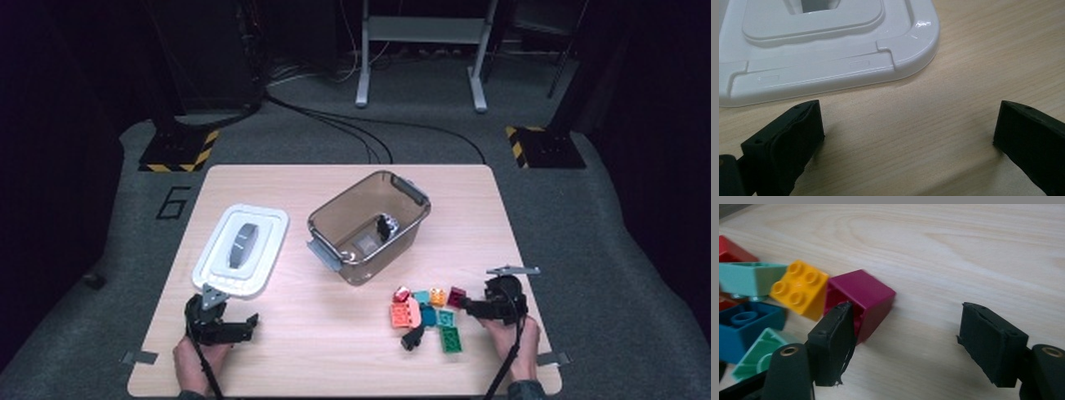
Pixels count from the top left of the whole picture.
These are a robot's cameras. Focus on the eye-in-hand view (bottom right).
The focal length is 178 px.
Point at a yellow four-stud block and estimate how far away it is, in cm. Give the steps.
Position in the image: (801, 287)
Opposite edges: (791, 310), (814, 268)
Size in the image = √((814 − 791)² + (310 − 268)²) = 48 px
True size ≈ 3.1 cm
Distance = focal length × true size / size in the image = 178 × 3.1 / 48 = 11.5 cm
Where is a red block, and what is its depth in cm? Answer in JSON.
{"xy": [731, 251], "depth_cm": 12.9}
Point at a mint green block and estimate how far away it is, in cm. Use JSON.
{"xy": [750, 277], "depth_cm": 10.9}
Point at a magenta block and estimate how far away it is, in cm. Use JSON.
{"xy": [862, 300], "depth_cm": 8.7}
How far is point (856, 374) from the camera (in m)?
0.111
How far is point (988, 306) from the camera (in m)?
0.113
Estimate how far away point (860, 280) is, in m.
0.103
